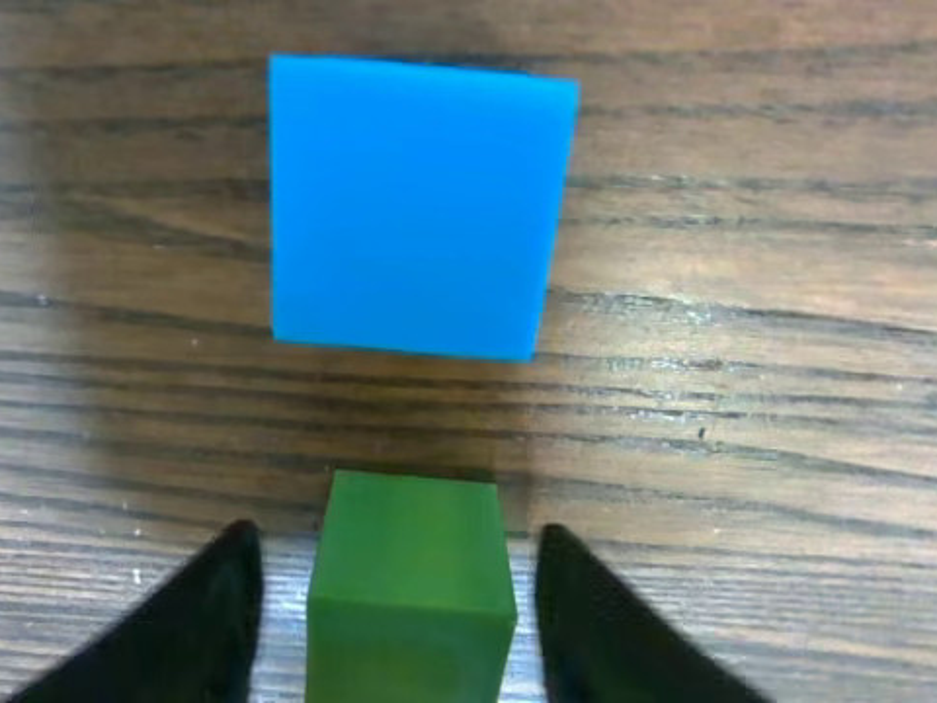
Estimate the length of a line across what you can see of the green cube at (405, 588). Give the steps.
Physical size: about 2.6 cm
Endpoints: (309, 586), (512, 591)
Size in the image = sqrt((512 - 309)^2 + (591 - 586)^2) = 203 px
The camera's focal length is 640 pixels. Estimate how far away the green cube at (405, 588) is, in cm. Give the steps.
Distance = focal length * physical size / size in the image = 640 * 2.6 / 203 = 8.2 cm
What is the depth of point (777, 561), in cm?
10.6
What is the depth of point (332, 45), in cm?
7.6
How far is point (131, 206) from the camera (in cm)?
8.6
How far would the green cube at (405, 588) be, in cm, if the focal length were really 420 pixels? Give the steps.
Distance = focal length * physical size / size in the image = 420 * 2.6 / 203 = 5.4 cm
